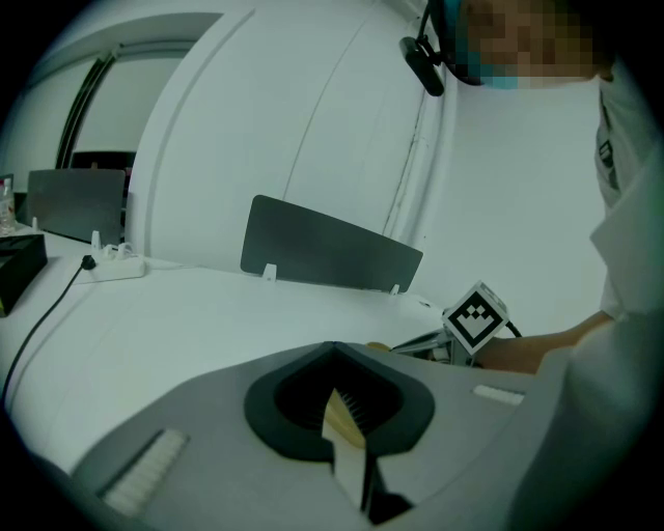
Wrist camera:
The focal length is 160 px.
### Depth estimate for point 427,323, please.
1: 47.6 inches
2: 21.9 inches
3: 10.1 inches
2

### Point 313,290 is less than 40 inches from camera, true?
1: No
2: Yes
2

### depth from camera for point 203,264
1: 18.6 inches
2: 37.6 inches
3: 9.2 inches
1

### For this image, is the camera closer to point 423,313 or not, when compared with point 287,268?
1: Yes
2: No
2

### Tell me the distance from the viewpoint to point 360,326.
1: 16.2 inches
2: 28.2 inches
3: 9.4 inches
1

